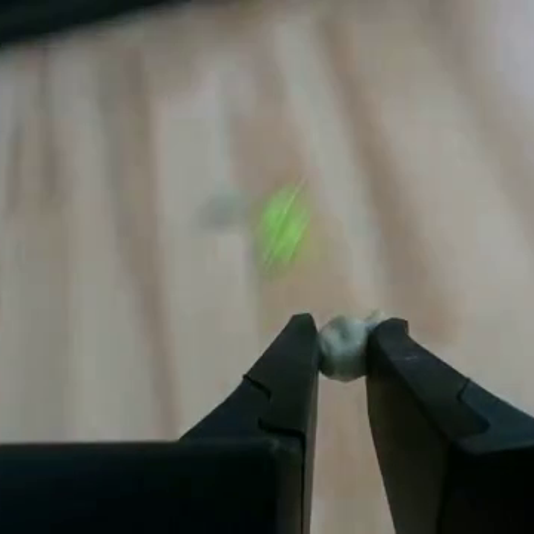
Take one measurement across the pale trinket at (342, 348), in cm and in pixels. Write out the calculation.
Physical size ≈ 1.4 cm
Edge pixels: (330, 379), (354, 318)
Apparent size = √((354 − 330)² + (379 − 318)²) = 66 px
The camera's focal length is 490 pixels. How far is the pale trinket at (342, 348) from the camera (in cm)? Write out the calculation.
Depth = focal length × physical size ÷ apparent size = 490 × 1.4 ÷ 66 = 10.4 cm
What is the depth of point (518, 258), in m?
0.225
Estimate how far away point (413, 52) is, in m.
0.294
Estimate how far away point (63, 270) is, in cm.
25.1
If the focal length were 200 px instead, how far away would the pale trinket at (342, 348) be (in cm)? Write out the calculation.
Depth = focal length × physical size ÷ apparent size = 200 × 1.4 ÷ 66 = 4.2 cm
